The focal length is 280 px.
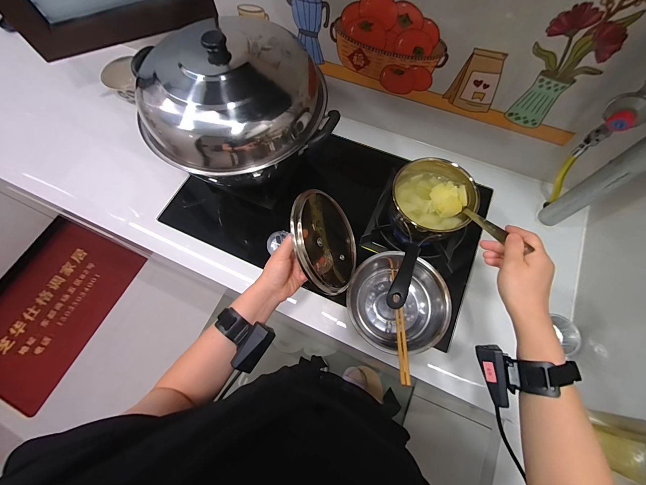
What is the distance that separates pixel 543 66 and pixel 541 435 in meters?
0.61

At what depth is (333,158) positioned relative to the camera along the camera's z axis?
3.532 feet

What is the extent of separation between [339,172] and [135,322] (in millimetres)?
1309

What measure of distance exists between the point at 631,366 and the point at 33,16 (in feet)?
4.76

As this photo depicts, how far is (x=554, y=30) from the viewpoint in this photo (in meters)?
0.48

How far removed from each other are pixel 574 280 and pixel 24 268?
84.57 inches

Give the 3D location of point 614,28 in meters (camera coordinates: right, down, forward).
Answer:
(0.460, -0.337, 0.443)

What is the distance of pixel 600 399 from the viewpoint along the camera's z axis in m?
0.48

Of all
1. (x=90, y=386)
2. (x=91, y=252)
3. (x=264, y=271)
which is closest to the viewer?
(x=264, y=271)

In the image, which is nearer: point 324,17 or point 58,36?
point 324,17

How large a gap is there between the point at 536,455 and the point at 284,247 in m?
0.39

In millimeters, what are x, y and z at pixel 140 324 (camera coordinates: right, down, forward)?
(-969, 433, 1501)

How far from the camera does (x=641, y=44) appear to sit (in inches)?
18.67

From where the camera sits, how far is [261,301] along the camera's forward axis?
44.2cm

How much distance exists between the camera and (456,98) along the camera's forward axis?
2.127 feet

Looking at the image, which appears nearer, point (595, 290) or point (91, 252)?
point (595, 290)

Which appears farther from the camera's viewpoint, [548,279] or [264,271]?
[264,271]

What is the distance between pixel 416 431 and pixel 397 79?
1.12 m

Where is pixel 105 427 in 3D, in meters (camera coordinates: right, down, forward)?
(-0.194, 0.165, 0.253)

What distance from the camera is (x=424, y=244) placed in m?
0.64

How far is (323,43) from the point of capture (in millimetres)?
671

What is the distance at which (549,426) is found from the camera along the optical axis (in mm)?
304

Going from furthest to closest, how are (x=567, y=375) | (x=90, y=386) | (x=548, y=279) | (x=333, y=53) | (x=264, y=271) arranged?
(x=90, y=386)
(x=333, y=53)
(x=264, y=271)
(x=548, y=279)
(x=567, y=375)
